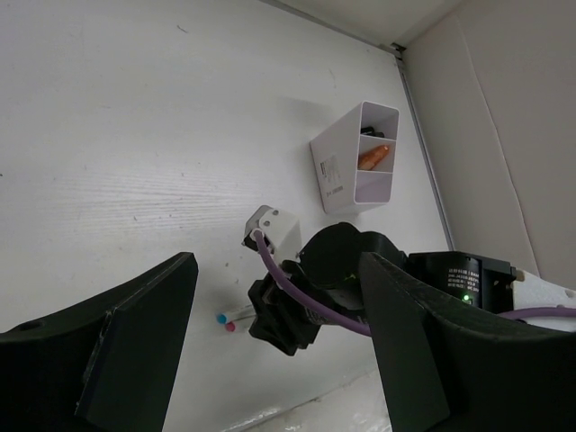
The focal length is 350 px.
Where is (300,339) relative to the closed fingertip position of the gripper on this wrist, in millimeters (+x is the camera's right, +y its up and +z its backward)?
(16, -112, -231)

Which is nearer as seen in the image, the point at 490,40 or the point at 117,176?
the point at 117,176

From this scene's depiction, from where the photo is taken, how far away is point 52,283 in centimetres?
35.8

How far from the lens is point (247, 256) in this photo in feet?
1.642

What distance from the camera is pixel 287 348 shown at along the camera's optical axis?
1.296 feet

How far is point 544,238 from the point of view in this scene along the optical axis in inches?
28.43

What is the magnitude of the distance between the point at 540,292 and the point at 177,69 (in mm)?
517

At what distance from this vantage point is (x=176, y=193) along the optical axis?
1.519ft

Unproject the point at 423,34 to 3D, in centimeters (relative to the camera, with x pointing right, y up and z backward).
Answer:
(34.8, 48.8, -91.3)

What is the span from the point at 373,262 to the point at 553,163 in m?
0.773

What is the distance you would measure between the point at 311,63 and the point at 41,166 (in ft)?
1.694

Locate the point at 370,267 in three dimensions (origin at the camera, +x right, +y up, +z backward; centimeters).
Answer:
(3.0, -1.7, -13.1)

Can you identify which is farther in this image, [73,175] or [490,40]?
[490,40]

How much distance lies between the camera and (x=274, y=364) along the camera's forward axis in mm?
480

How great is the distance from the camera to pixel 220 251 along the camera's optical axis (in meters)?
0.478

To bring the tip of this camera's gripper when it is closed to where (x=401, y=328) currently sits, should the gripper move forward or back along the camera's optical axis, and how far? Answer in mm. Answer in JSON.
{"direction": "back", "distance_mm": 54}

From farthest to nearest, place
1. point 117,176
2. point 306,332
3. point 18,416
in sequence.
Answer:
point 117,176 → point 306,332 → point 18,416

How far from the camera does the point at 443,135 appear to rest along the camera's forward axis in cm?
88.5

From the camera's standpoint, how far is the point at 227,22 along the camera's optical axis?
597 mm

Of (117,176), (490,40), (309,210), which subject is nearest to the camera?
(117,176)

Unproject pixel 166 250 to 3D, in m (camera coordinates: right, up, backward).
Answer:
(-0.154, -0.037, -0.435)

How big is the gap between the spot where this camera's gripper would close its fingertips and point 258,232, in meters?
0.190

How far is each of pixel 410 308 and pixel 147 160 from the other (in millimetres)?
434

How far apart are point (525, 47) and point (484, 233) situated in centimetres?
40.5

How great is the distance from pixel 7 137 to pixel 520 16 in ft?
3.059

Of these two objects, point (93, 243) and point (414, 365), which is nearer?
point (414, 365)

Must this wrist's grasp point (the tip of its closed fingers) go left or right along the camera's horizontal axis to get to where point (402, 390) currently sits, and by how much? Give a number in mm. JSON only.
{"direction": "right", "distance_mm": 36}
